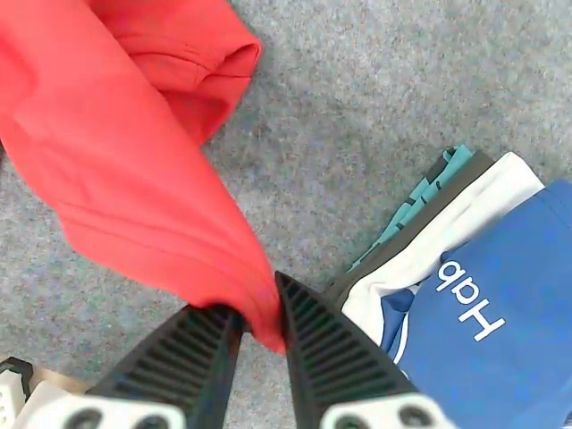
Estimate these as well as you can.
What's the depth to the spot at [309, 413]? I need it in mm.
79 millimetres
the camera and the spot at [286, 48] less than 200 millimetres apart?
No
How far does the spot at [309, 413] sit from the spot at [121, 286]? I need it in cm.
21.4 centimetres
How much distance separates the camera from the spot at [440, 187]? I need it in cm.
27.4 centimetres
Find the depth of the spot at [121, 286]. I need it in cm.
26.0 centimetres
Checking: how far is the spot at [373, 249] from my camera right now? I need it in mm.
277 millimetres
